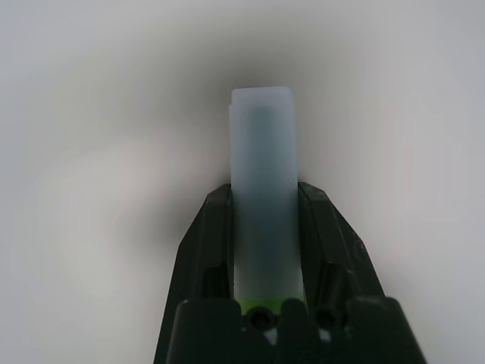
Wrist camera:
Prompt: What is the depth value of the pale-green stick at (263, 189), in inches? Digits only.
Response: 4.2

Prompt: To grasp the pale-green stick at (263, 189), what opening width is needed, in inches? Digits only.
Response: 0.9

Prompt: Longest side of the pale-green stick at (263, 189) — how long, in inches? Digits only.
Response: 3.0

